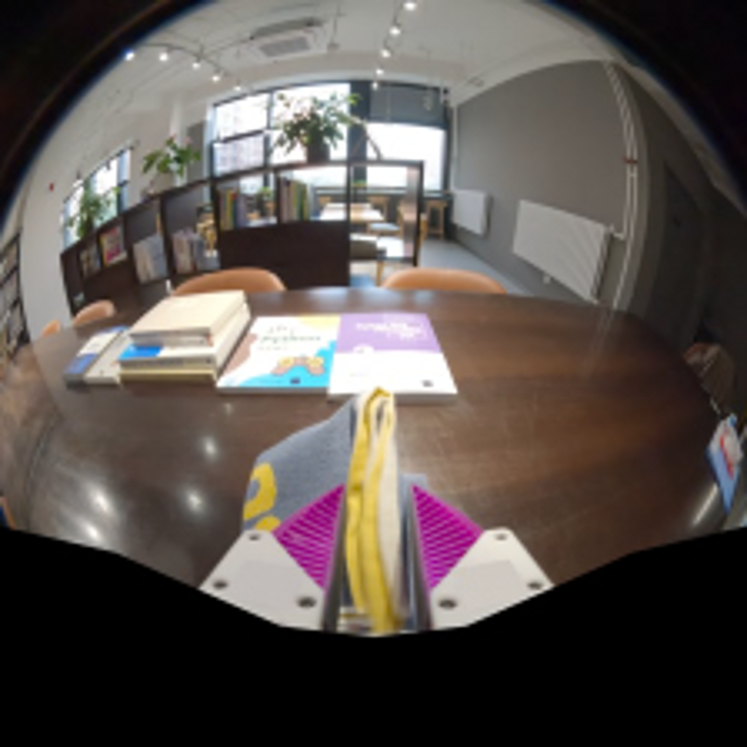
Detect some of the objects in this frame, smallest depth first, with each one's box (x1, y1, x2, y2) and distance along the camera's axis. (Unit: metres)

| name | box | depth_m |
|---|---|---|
| blue yellow white book | [120, 303, 250, 370] | 0.415 |
| thick cream book | [130, 290, 247, 347] | 0.441 |
| blue yellow white book | [217, 317, 340, 394] | 0.486 |
| purple white book | [327, 313, 457, 404] | 0.490 |
| orange chair | [173, 267, 287, 297] | 0.812 |
| orange chair | [384, 267, 507, 293] | 0.835 |
| dark wooden bookshelf | [60, 160, 424, 313] | 1.412 |
| white radiator | [514, 200, 610, 300] | 2.025 |
| white radiator | [454, 190, 490, 237] | 3.971 |

